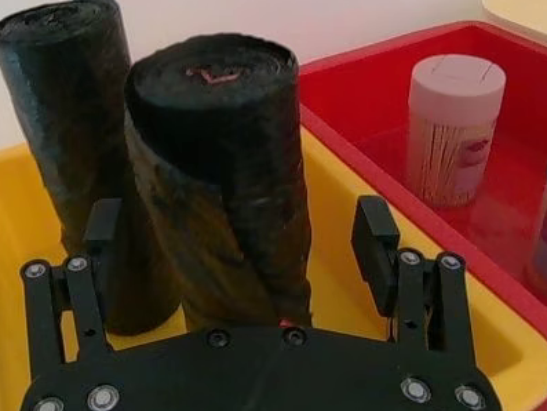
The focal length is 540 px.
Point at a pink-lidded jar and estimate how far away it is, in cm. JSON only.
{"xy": [456, 94], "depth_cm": 32.0}
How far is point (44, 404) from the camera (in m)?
0.105
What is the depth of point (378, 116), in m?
0.432
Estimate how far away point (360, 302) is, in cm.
29.1
